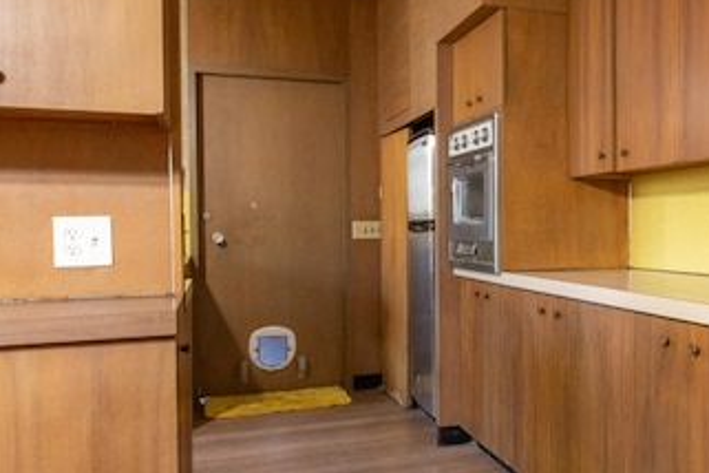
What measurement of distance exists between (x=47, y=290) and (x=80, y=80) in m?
0.56

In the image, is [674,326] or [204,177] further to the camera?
[204,177]

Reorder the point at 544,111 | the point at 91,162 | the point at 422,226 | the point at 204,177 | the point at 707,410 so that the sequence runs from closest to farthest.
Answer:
the point at 707,410
the point at 91,162
the point at 544,111
the point at 422,226
the point at 204,177

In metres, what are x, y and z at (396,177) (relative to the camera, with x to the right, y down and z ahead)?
(0.28, -0.37, 4.34)

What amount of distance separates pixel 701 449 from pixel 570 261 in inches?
52.8

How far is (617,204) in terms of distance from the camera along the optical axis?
9.50ft

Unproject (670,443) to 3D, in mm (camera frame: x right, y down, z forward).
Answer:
(848, 559, 1722)

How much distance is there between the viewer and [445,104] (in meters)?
3.43

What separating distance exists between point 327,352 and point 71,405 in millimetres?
3143

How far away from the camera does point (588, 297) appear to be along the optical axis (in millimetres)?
2133

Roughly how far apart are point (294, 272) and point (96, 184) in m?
2.78

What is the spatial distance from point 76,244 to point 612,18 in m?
1.98

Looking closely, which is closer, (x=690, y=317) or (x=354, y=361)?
(x=690, y=317)

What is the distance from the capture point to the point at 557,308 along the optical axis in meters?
2.36

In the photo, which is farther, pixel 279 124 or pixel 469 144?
pixel 279 124

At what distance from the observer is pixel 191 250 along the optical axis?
4.57 meters

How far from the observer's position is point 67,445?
5.36 feet

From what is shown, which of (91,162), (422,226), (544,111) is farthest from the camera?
(422,226)

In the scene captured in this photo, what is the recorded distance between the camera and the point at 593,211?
2.88 m

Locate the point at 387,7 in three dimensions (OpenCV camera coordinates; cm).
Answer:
(23, -145, 441)

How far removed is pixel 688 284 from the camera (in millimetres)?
2084

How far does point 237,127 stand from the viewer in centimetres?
462

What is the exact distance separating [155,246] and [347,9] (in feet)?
10.4
